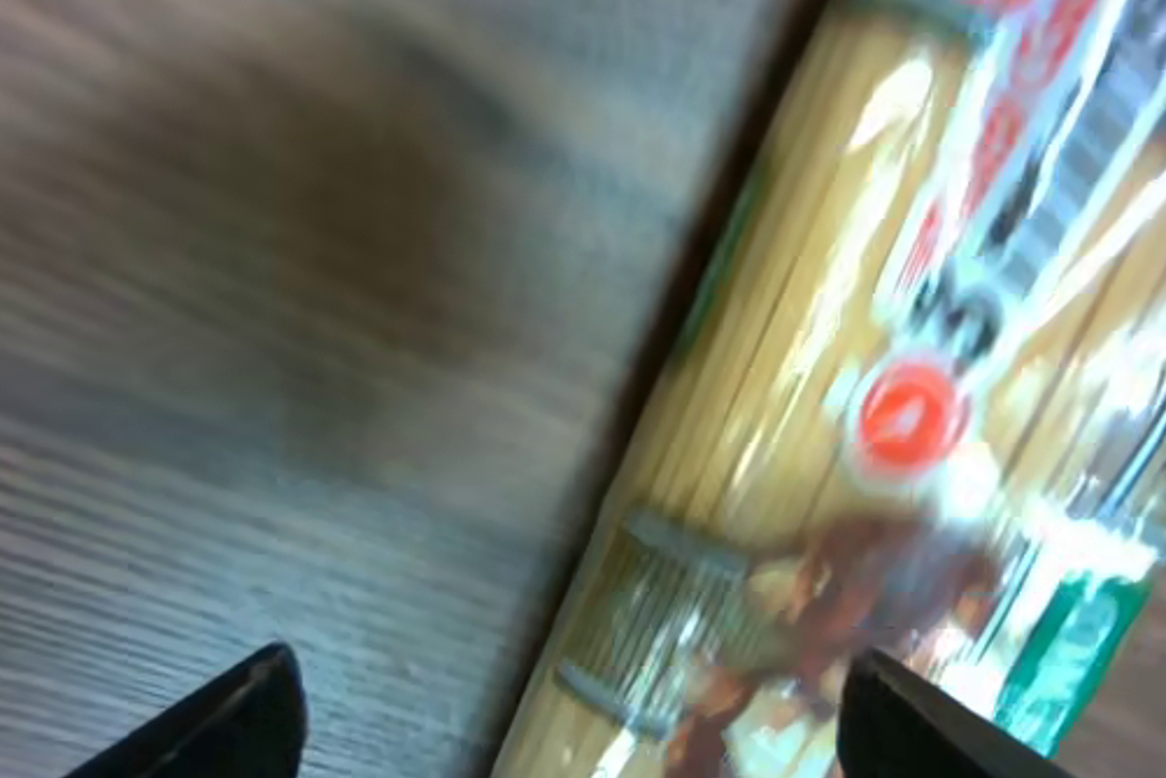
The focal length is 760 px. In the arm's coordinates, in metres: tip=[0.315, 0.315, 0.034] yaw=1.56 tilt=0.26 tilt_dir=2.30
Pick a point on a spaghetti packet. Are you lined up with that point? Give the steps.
Spaghetti packet: pixel (1011, 276)
Spot straight below the gripper: (524, 550)
Gap right in the image ≈ 0.072 m
Gap up in the image ≈ 0.049 m
Image right, in the arm's axes = (cos(yaw), sin(yaw)) = (cos(1.56), sin(1.56)) = (0.011, 1.000)
Image up, in the arm's axes = (-sin(yaw), cos(yaw)) = (-1.000, 0.011)
Move = gap right × image right + gap up × image up = 0.072 × (0.011, 1.000) + 0.049 × (-1.000, 0.011) = (-0.048, 0.073) m
Goal = tip + move = (0.315, 0.315) + (-0.048, 0.073) = (0.267, 0.388) m
Distance to move = √((-0.048)² + 0.073²) = 0.087 m
Lined up (within 0.02 m)? 0.087 ≥ 0.02, so no
